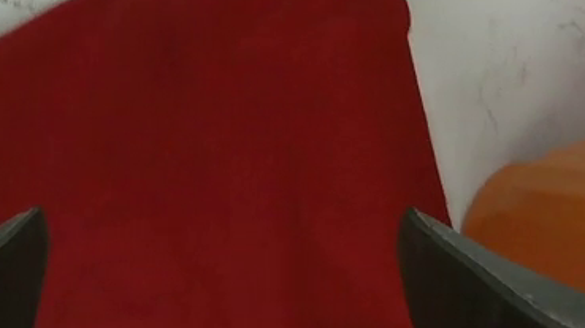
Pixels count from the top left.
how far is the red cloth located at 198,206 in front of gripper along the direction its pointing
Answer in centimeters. The red cloth located at 198,206: 8.8 centimeters.
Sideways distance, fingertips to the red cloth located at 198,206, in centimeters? Best guess: 1.2 centimeters left.
